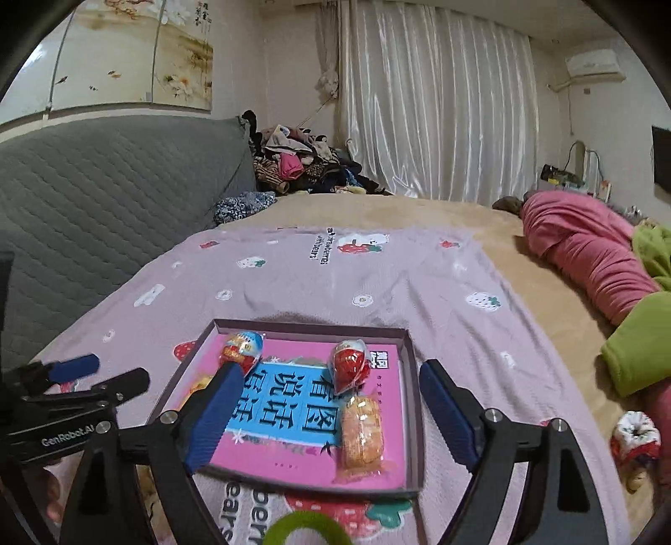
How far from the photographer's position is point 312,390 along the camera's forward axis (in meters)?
0.307

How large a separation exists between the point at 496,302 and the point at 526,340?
0.115 meters

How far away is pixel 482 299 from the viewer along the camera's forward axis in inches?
17.67

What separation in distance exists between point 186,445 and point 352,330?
1.039 feet

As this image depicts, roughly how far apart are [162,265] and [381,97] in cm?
233.2

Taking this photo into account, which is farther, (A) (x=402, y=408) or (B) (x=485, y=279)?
(B) (x=485, y=279)

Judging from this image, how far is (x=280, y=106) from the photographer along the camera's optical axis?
210.3cm

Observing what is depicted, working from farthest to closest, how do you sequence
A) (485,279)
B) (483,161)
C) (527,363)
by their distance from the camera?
(483,161)
(485,279)
(527,363)

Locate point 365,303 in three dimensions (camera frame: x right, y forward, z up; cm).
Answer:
(5.7, 45.1, -1.9)

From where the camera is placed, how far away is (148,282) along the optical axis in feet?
1.803

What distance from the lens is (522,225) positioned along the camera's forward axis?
1.010 m

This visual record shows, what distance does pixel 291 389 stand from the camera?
0.308 meters

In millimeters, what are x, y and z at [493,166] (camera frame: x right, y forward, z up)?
(1679, 2079, 1327)

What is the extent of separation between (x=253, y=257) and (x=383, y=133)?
6.764 ft

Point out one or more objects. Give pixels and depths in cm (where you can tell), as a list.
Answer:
- orange packet [363, 432]: 22.6 cm
- yellow packet [201, 384]

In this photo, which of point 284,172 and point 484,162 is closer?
point 284,172

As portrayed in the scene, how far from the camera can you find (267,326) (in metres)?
0.385

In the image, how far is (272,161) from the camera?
5.313 feet
